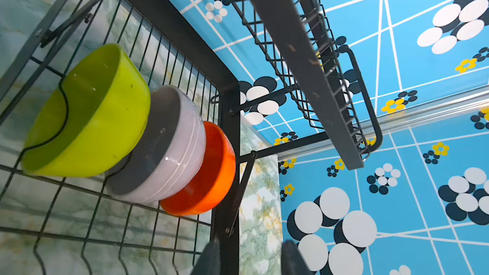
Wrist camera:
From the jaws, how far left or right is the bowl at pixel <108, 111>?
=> Left: 9.7 cm.
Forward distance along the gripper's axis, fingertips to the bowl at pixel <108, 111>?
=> Around 9.2 cm.
